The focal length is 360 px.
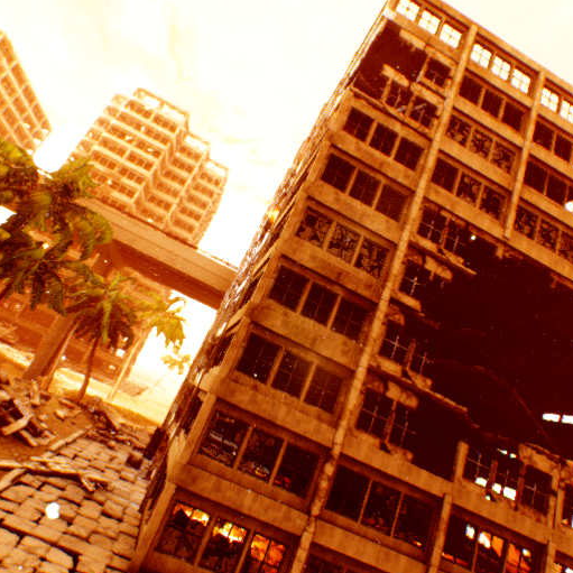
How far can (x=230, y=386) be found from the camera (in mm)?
12755

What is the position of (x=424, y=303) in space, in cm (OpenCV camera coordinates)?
(797, 99, 2153)

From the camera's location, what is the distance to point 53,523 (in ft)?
37.0

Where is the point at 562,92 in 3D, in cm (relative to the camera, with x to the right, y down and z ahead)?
(1653, -1170, 2270)

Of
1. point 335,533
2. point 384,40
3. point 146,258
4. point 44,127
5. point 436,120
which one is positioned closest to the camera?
point 335,533

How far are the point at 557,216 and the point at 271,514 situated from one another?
66.1ft

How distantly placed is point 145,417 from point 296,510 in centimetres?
3570

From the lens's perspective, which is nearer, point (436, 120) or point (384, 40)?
point (436, 120)

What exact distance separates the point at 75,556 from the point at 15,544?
1.68m

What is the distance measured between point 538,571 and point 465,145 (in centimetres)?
1917

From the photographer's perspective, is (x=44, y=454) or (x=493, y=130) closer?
(x=44, y=454)

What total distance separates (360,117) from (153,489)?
2038cm

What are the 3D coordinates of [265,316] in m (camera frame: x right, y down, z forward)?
(-0.86, 1.16, 13.73)

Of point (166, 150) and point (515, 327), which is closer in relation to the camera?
point (515, 327)

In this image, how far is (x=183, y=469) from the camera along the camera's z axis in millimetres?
11697

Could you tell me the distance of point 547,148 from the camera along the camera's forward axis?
23.3m

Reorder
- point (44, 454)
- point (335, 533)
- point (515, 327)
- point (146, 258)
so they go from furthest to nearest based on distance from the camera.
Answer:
point (146, 258) → point (515, 327) → point (44, 454) → point (335, 533)

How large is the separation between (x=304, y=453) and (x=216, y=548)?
10.3 metres

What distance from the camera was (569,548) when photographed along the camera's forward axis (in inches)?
608

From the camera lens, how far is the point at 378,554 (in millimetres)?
13033

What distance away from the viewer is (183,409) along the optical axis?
21176 millimetres

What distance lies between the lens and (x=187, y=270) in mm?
41207

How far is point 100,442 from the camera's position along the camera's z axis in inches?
894
